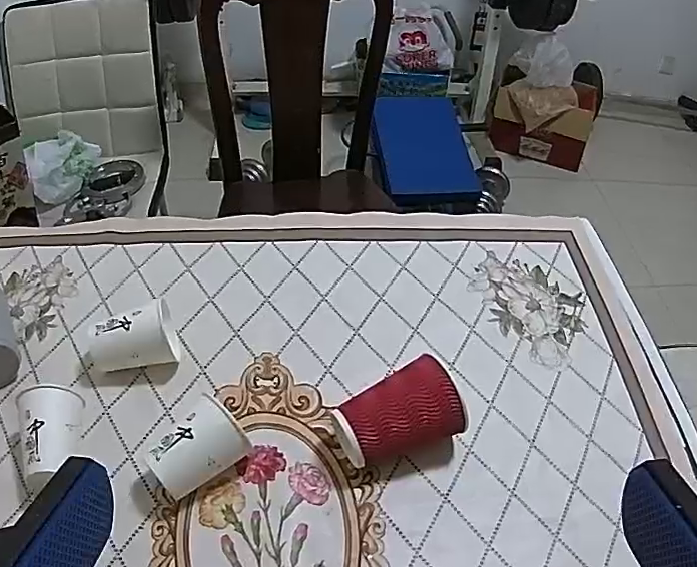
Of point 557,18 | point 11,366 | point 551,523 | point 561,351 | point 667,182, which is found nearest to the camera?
point 551,523

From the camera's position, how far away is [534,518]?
0.563 metres

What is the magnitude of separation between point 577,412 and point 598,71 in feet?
7.352

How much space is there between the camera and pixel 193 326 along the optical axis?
723 millimetres

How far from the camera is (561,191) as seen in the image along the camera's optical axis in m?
2.262

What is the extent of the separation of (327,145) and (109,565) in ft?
5.491

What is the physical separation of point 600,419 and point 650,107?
2.672 metres

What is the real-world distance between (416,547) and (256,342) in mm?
300

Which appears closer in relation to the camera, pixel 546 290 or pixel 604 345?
pixel 604 345

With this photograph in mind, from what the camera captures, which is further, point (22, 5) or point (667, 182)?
point (667, 182)

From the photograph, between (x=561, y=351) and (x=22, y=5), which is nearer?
(x=561, y=351)

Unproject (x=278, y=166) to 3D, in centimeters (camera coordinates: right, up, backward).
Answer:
(-17.0, 28.3, -147.9)

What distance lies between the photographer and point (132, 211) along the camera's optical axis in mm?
1365

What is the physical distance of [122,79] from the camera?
1.432m

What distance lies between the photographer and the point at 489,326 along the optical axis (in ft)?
2.443

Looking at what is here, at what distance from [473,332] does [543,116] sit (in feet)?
5.643

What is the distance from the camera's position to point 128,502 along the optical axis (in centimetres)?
55.6

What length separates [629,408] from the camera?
2.166ft

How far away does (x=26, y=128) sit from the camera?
1.461m

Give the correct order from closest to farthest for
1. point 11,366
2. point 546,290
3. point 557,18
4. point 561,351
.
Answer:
point 11,366
point 561,351
point 546,290
point 557,18

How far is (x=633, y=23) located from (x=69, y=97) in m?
2.402

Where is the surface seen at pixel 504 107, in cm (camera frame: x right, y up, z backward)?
(60.6, 68.8, -229.6)

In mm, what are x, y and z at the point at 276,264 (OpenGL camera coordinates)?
(-94, 24, -805)
